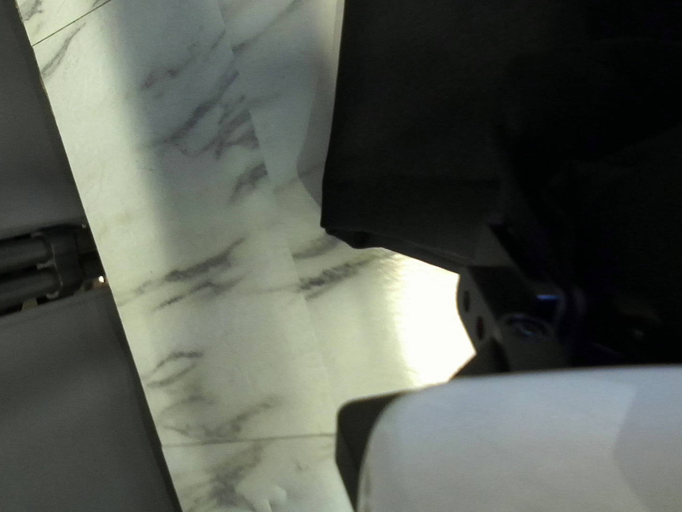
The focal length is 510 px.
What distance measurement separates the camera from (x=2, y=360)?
317mm

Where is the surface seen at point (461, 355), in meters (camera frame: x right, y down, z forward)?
(0.026, 0.022, 0.113)

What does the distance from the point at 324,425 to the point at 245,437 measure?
0.923 ft

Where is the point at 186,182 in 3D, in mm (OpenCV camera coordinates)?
(-102, -48, 332)

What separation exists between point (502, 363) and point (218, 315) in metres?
0.266

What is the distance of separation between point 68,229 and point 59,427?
0.468 ft

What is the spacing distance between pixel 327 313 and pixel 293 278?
31 millimetres

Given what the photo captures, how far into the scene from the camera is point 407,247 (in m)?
0.287

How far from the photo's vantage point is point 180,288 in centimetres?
34.9

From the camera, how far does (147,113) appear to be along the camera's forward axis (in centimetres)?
33.2

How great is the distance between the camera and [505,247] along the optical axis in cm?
13.8

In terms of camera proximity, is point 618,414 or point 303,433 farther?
point 303,433

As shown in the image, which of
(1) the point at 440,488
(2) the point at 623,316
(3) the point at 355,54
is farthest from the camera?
(3) the point at 355,54

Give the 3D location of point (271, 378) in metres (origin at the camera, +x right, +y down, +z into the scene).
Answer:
(-0.047, 0.081, 0.337)

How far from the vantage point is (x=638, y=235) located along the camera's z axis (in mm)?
123

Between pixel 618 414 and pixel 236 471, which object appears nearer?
pixel 618 414

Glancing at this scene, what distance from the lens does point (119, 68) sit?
0.333 m

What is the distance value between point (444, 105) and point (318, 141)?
0.073m

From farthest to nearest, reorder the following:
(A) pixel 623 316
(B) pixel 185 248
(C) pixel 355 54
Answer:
1. (B) pixel 185 248
2. (C) pixel 355 54
3. (A) pixel 623 316

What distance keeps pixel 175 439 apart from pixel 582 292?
33.5 cm

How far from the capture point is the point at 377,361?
1.014 feet

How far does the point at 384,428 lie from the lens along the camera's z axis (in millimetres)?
74

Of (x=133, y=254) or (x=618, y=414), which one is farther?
(x=133, y=254)
